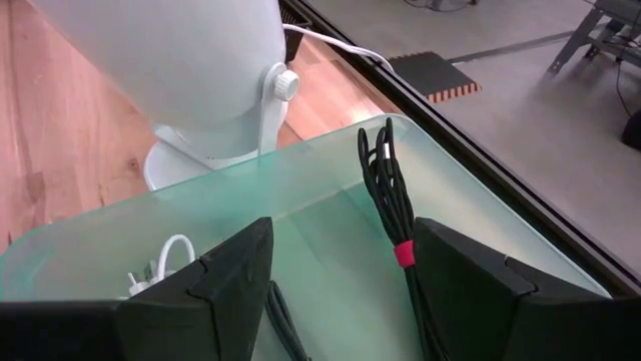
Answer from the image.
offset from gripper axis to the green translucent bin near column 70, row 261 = left 14.3 cm, down 4.6 cm
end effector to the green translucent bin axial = 5.0 cm
